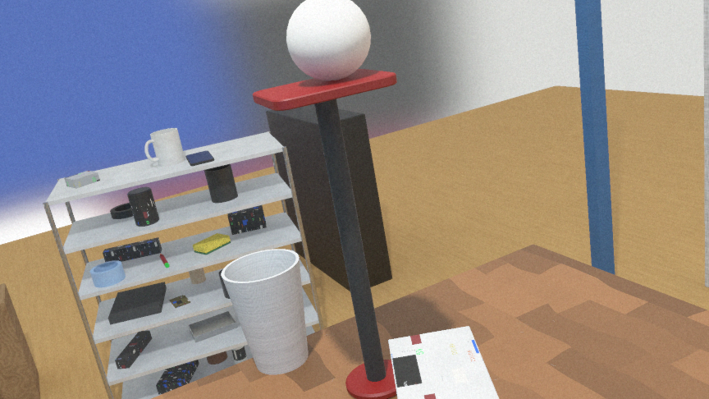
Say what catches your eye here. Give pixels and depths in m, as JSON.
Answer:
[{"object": "ball", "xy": [328, 37], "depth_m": 0.487}, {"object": "cup", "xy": [270, 308], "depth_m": 0.625}]

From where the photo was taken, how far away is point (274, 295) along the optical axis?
2.041 feet

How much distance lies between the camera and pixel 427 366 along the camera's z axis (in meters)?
0.46

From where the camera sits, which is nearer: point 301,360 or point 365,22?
point 365,22

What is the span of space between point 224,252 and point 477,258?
1.24m

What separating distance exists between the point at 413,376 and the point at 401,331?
249 mm

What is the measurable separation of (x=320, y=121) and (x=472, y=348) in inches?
8.35

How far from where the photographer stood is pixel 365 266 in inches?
22.50

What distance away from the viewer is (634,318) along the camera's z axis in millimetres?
640

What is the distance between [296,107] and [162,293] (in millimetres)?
1935

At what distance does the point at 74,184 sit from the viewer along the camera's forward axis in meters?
2.03

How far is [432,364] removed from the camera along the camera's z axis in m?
0.46

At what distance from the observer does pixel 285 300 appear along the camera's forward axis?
0.63 m

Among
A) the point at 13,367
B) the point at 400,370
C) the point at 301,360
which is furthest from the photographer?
the point at 13,367

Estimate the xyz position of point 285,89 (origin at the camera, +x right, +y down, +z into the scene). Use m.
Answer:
(-0.055, -0.088, 0.525)

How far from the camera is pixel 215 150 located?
2.22m

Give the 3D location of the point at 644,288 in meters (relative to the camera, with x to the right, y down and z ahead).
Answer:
(0.307, 0.094, 0.692)

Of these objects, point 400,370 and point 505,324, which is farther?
point 505,324
